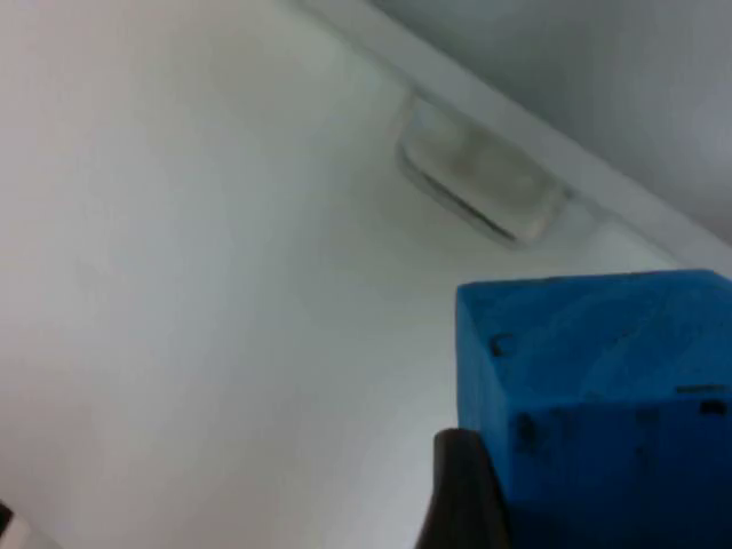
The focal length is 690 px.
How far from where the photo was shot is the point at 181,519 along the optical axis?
0.311 m

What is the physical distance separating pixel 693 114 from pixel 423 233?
4.59 inches

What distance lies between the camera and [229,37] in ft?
0.984

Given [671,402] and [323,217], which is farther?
[323,217]

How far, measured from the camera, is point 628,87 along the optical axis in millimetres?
283

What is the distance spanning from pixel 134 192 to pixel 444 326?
14.7 centimetres

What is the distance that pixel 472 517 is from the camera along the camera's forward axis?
0.293 feet

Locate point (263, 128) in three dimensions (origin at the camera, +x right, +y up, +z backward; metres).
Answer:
(-0.043, 0.071, -0.300)

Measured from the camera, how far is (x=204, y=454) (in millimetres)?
309

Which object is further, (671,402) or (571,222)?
(571,222)

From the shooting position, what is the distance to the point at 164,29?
0.303 metres

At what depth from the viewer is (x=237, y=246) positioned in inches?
11.96

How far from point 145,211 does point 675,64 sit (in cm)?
22.8

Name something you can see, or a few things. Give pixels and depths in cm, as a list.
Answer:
- drawer handle (480, 183): 29.1 cm

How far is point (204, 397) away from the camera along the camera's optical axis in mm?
308

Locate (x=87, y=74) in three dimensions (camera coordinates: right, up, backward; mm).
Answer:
(-121, 96, -307)

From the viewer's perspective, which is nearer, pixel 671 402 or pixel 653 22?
pixel 671 402

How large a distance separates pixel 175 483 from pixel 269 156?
15.0cm
